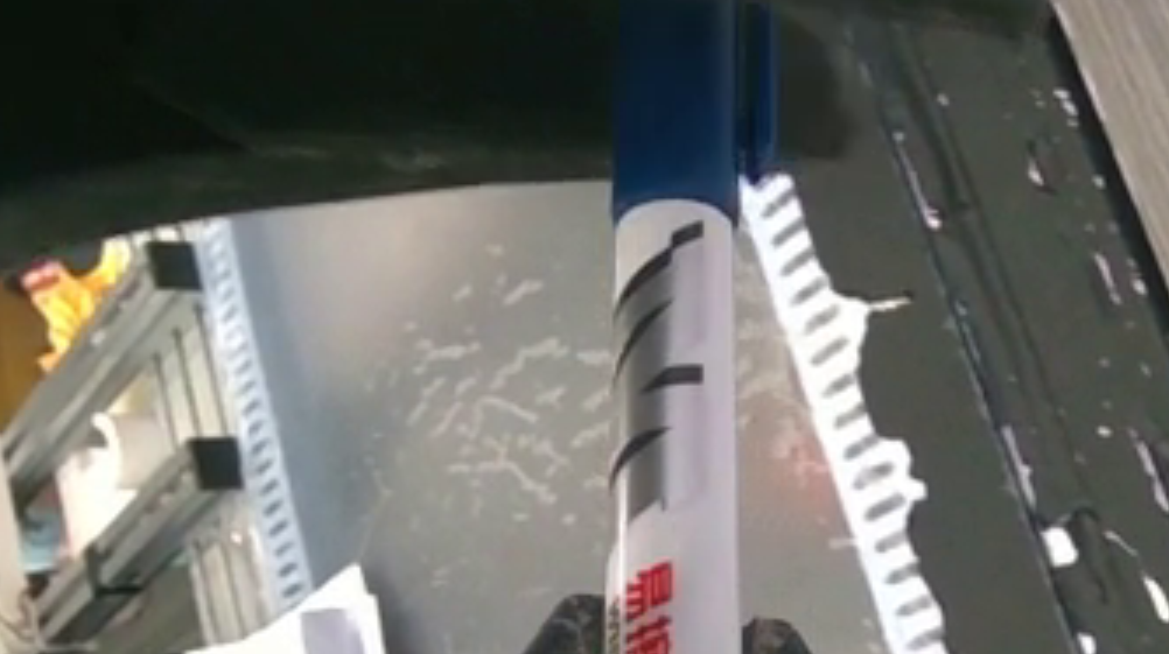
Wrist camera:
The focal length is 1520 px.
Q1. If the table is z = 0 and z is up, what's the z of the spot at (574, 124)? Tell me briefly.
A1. The spot at (574, 124) is 29.0 cm above the table.

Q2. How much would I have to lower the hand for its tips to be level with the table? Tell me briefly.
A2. The fingertips are 27.7 cm off the table.

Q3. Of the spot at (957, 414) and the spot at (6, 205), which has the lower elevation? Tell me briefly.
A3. Of the spot at (957, 414) and the spot at (6, 205), the spot at (957, 414) is lower.

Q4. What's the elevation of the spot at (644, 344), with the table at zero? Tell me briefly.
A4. Relative to the table, the height of the spot at (644, 344) is 29.9 cm.

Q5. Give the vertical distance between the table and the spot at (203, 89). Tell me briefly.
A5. Measured up from the table, the spot at (203, 89) is at 32.2 cm.

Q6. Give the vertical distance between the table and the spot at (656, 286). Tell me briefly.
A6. Measured up from the table, the spot at (656, 286) is at 29.7 cm.

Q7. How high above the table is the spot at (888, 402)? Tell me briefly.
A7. The spot at (888, 402) is 0.0 cm above the table.

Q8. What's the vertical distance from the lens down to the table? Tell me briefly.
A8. The lens's height over the table is 38.0 cm.

